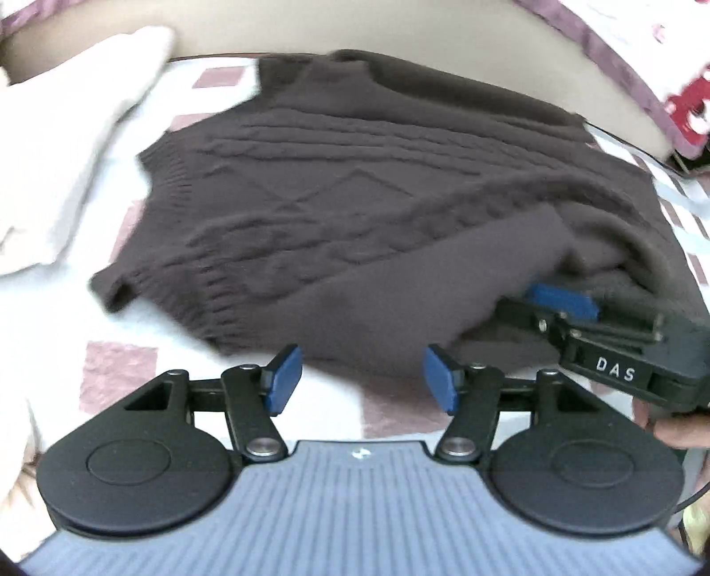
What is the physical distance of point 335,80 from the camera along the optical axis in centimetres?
32.2

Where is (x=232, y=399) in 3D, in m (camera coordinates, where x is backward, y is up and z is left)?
(-0.082, -0.032, 0.036)

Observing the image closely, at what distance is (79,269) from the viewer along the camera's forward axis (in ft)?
0.68

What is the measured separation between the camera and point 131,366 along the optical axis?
18.4 cm

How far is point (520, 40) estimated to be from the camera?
1.249 feet

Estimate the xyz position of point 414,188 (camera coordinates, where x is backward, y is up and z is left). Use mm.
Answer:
(-281, 84, -47)

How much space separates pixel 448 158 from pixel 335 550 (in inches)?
13.07

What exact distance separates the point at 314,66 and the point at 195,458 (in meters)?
0.40

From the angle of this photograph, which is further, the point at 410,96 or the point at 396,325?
the point at 410,96

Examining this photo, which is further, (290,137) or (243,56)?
(243,56)

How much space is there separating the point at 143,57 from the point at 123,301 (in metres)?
0.35

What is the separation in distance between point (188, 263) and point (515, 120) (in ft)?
1.40

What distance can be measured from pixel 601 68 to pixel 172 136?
27.00 inches

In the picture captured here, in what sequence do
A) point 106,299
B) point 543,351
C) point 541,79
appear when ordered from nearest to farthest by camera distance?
point 106,299 → point 543,351 → point 541,79

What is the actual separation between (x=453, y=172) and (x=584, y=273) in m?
0.16

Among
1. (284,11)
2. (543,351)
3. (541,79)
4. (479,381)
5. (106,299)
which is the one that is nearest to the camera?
(479,381)

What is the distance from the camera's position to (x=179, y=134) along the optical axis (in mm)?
273

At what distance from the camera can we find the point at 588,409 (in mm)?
72

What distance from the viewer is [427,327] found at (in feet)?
0.65

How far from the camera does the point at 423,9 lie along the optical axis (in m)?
0.35

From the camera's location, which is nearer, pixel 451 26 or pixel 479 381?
pixel 479 381

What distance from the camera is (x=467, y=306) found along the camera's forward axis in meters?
0.20

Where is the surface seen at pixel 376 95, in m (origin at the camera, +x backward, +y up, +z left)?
(-0.328, 0.212, -0.017)
